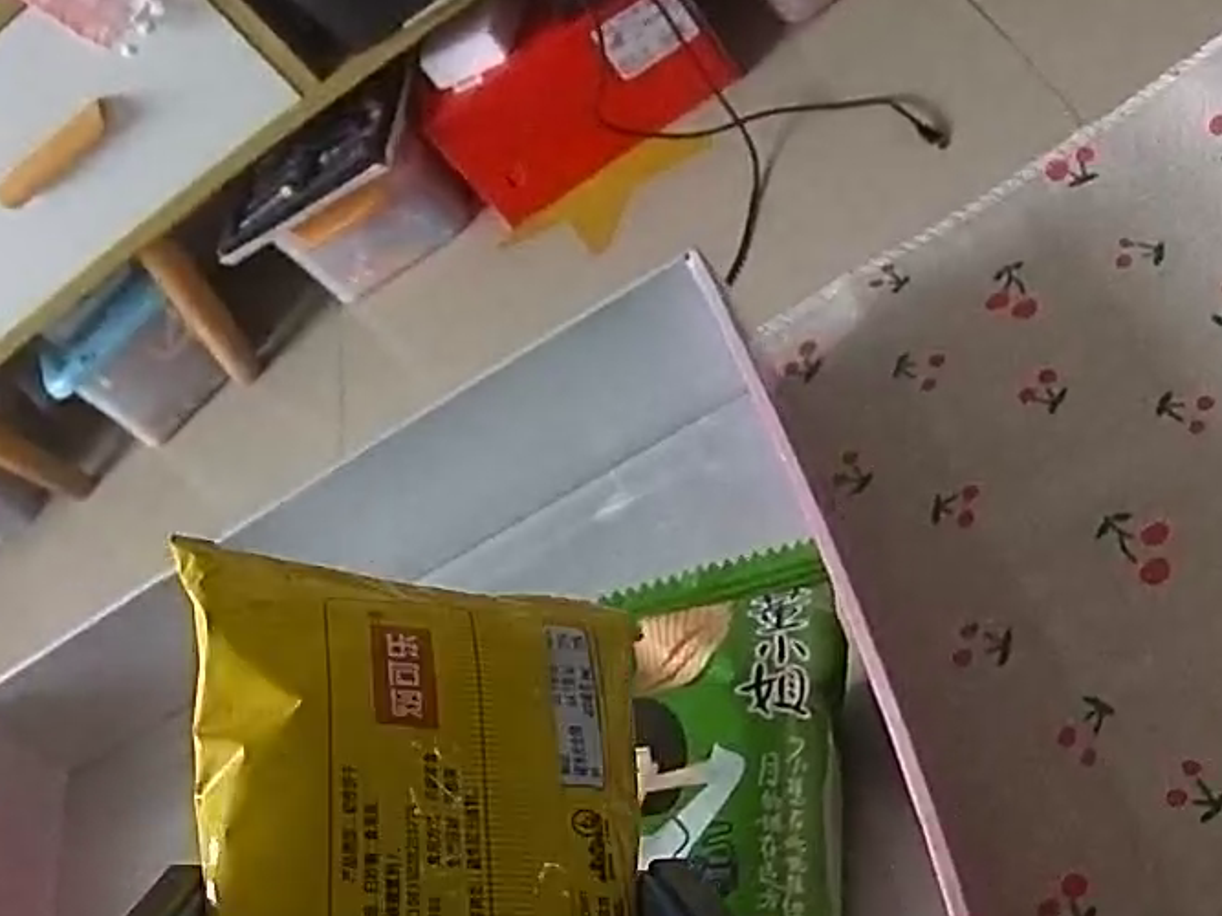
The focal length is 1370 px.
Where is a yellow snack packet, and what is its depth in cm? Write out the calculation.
Pixel: (411, 860)
Endpoints: (197, 873), (635, 896)
Size in the image = sqrt((635 - 197)^2 + (896 - 873)^2) = 439 px
Actual size ≈ 4.1 cm
Distance = focal length * actual size / size in the image = 1370 * 4.1 / 439 = 12.8 cm
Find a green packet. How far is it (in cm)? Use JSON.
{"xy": [750, 731], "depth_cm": 22.4}
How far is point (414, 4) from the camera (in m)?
0.956
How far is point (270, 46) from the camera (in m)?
0.978
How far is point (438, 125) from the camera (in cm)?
103.3
